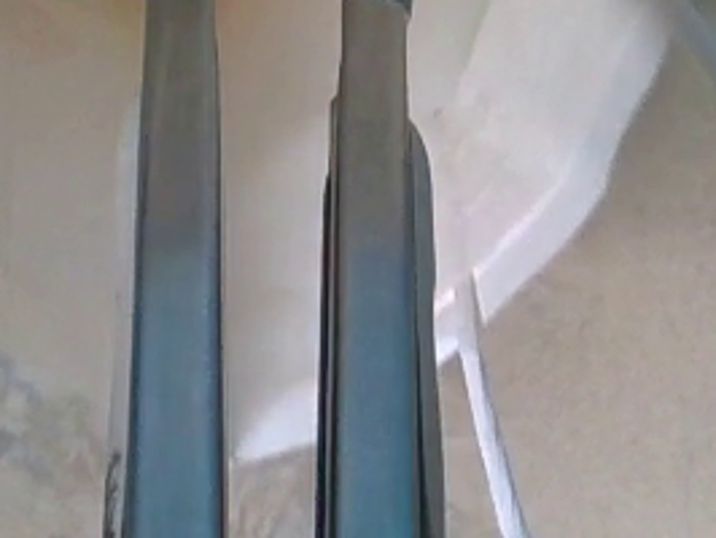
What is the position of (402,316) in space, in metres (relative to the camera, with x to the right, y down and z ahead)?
(0.004, 0.004, 0.090)

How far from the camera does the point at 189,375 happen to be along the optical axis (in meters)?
0.083

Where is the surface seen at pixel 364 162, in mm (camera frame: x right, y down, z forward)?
(0, -9, 96)

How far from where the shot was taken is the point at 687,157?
261 mm

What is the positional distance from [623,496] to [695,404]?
0.029m

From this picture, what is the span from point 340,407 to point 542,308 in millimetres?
200

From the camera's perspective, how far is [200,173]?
0.091 meters

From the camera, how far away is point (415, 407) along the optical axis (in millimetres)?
87

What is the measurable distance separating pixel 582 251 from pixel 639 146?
0.095ft

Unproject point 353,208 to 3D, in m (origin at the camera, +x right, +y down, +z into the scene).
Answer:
(-0.001, -0.005, 0.094)

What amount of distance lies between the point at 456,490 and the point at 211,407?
217 millimetres

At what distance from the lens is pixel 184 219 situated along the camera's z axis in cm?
8.9

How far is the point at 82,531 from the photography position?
376mm

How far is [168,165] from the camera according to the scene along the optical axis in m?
0.091

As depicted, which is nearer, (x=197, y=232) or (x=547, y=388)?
(x=197, y=232)

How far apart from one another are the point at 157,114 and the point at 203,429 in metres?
0.029

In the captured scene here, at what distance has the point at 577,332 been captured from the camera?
10.78 inches

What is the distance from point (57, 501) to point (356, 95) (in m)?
0.323

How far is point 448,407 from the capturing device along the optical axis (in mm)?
293
